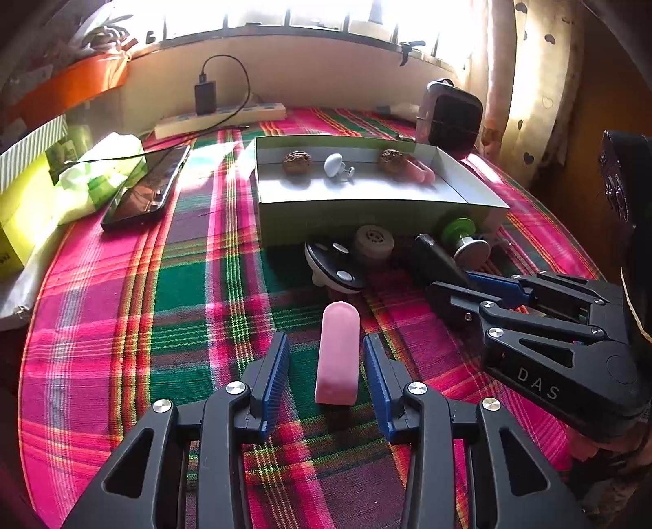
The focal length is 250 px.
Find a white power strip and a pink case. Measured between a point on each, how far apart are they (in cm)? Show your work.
White power strip: pixel (184, 123), depth ≈ 34.1 cm
Pink case: pixel (338, 366), depth ≈ 10.1 cm
Gap across the image ≈ 41.0 cm
Depth gap = 34.1 - 10.1 = 24.0 cm
Straight-line distance = √(gap across the image² + depth gap²) = √(41.0² + 24.0²) = 47.5 cm
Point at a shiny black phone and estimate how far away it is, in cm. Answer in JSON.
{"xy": [141, 199], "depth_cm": 19.5}
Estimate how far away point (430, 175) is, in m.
0.267
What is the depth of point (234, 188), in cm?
22.2
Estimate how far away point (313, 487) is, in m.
0.081
